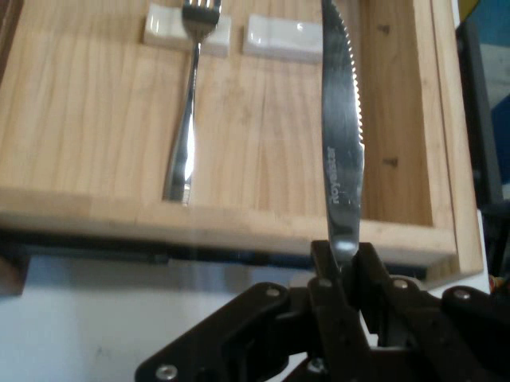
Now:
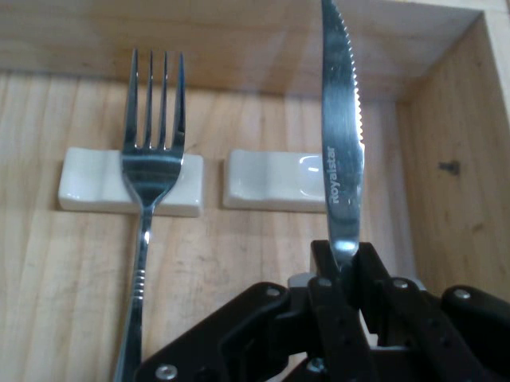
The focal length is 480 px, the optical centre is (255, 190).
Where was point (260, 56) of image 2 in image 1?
out of view
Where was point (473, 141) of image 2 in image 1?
[398, 9]
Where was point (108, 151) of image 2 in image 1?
[173, 8]
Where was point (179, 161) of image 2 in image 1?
[218, 15]
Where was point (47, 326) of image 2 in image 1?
[137, 105]
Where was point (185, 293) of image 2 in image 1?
[218, 97]
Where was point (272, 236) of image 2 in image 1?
[273, 72]
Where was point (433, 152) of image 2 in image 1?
[378, 25]
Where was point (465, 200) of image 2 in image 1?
[392, 46]
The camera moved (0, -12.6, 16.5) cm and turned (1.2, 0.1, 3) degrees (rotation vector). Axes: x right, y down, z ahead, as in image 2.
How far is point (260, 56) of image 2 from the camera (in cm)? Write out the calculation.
Same point in image 1: out of view, so can't triangulate
Estimated depth ≈ 28.3 cm
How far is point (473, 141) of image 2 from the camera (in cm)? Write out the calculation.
Same point in image 1: (398, 9)
Lens distortion: small
With the camera's turn undone = (398, 9) rotated by (-1.2, -0.1, -3) degrees = (387, 13)
Parallax in y = 13 - 141 = -128 px
Pixels from centre = 13 - 190 = -177 px
Depth = (focal length * move down - pixels from centre * move ahead) / parallax = (480 * (-12.6) - (-177) * 16.5) / (-128) = (-6048 - (-2920.5)) / (-128) = -3127.5 / (-128) = 24.4 cm
